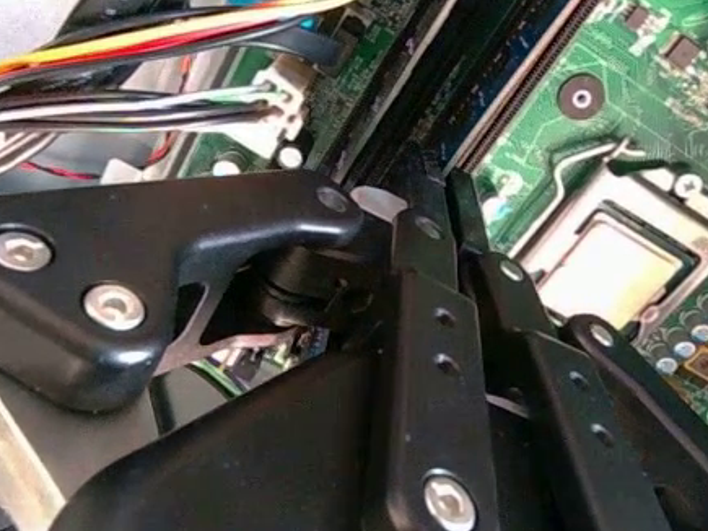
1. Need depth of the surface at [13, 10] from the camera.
18.5cm
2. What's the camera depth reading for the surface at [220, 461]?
6.8cm
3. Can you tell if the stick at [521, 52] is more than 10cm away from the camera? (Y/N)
Y
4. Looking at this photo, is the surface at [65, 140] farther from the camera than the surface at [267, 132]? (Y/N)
Y
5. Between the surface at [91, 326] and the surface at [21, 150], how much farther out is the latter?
6.4cm
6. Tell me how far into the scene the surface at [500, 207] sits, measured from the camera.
18.0cm
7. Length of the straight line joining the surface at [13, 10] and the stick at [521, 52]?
14.5cm
